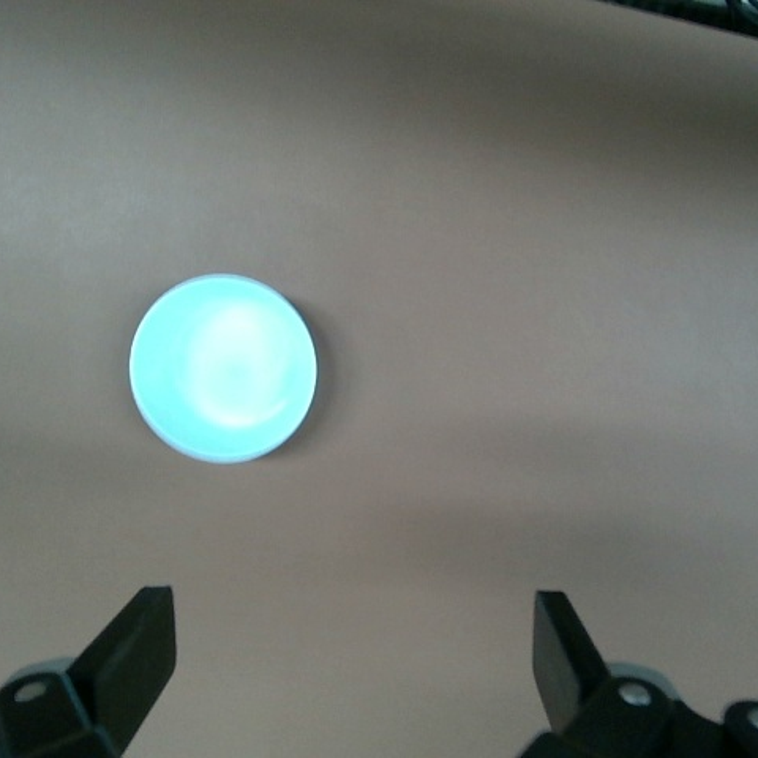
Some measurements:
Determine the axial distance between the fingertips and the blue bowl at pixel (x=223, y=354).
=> About 272 millimeters.
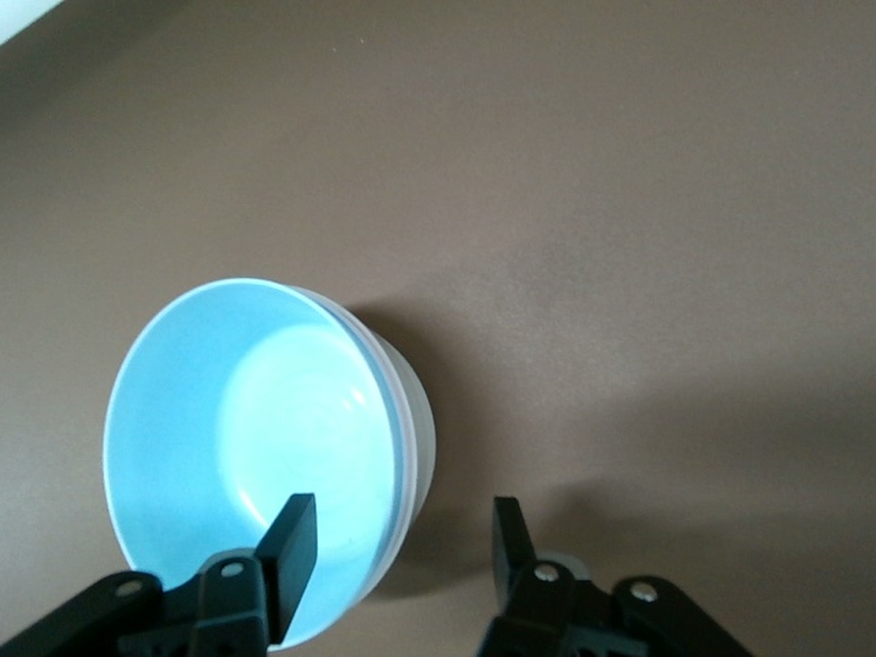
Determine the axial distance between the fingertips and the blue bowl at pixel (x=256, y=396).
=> About 65 millimeters.
